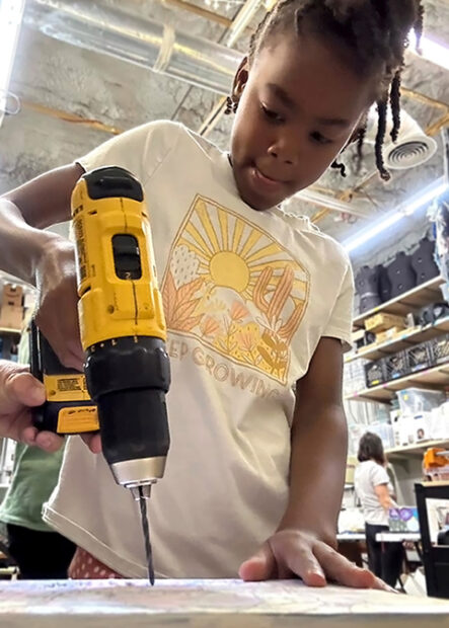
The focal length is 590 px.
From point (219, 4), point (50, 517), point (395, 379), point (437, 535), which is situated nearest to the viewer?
point (50, 517)

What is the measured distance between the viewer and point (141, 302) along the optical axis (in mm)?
526

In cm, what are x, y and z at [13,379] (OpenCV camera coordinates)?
(-24, 7, 66)

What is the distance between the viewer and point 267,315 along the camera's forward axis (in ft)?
2.92

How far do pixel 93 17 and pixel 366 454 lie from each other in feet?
10.3

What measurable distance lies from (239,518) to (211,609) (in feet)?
1.49

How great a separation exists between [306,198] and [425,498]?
2.36m

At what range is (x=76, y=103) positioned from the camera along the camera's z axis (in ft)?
11.9

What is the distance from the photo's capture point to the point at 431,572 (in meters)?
2.33

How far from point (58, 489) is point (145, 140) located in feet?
1.68

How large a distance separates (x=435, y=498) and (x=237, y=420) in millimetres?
2051

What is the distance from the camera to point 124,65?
336 centimetres

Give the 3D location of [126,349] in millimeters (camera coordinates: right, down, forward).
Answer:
(-85, 31, 504)

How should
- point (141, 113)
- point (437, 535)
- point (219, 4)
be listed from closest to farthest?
point (437, 535) → point (219, 4) → point (141, 113)

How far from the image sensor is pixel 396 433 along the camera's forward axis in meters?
4.50

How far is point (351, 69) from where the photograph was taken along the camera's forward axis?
2.75ft

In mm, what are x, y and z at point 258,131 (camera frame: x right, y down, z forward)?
(51, -273, 872)

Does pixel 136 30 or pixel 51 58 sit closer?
pixel 136 30

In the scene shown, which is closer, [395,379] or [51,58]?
[51,58]

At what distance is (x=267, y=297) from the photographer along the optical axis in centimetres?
90

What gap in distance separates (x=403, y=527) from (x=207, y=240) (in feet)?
10.5

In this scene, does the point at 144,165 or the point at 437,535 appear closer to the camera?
the point at 144,165

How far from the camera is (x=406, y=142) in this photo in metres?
3.04
